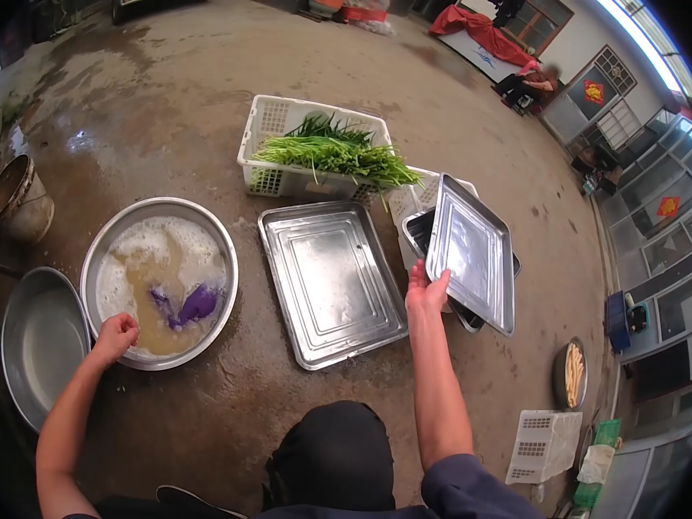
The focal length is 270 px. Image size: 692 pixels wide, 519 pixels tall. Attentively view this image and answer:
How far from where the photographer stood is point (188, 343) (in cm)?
48.1

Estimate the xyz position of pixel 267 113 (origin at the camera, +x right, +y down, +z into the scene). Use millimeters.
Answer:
(-258, -499, 774)

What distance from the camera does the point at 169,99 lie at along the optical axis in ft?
2.50

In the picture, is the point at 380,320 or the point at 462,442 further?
the point at 380,320

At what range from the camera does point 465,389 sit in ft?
2.42

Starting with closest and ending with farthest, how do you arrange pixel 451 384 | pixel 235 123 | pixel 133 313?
pixel 451 384
pixel 133 313
pixel 235 123

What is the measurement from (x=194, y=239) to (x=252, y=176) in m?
0.23

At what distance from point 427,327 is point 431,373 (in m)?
0.08

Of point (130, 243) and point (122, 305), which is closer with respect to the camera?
point (122, 305)

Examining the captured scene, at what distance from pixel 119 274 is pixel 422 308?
671mm

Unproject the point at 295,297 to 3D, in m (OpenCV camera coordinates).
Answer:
(-0.127, 0.097, 0.660)

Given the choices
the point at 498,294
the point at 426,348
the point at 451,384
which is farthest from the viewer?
the point at 498,294

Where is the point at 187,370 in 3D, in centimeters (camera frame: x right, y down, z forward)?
(-36.4, 25.7, 49.6)

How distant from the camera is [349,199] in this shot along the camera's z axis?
2.591ft

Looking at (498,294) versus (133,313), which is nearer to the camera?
(133,313)

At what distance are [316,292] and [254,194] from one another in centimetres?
34.1

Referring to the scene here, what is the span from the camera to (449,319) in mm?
790

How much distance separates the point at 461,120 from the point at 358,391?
171.0 cm

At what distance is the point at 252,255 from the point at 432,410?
0.56 metres

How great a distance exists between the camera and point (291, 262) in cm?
69.2

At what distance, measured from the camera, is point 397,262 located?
32.08 inches

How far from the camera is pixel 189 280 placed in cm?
53.1

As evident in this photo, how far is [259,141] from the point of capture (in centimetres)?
83.7
